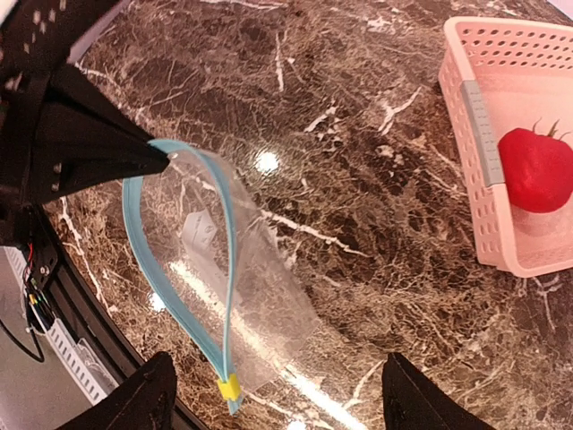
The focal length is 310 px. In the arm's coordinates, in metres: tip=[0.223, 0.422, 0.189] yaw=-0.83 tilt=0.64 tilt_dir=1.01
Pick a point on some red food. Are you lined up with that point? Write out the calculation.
Red food: pixel (535, 161)
Where the gripper would land, going straight down: (319, 307)
Error right in the image ≈ 0.181 m
Error up in the image ≈ 0.104 m
Image right, in the arm's axes = (cos(yaw), sin(yaw)) = (cos(-0.83), sin(-0.83)) = (0.675, -0.738)
Image up, in the arm's axes = (-sin(yaw), cos(yaw)) = (0.738, 0.675)
Move = error right × image right + error up × image up = 0.181 × (0.675, -0.738) + 0.104 × (0.738, 0.675) = (0.199, -0.063) m
Goal = tip + move = (0.223, 0.422) + (0.199, -0.063) = (0.422, 0.359) m
Length of the move = √(0.199² + (-0.063)²) = 0.209 m
Lined up (within 0.02 m)? 0.209 ≥ 0.02, so no
